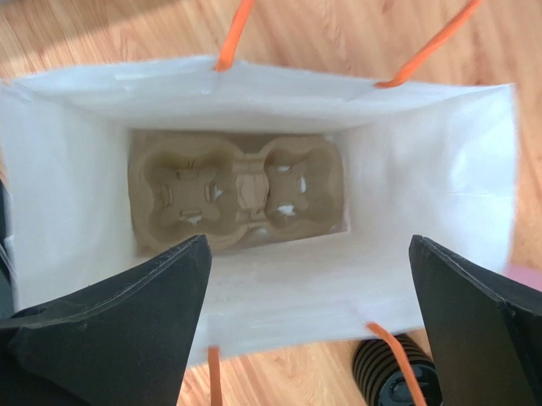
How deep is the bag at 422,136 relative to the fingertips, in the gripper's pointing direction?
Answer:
111 millimetres
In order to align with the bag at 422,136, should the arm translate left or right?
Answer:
Right
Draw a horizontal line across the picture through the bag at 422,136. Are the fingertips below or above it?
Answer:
Below
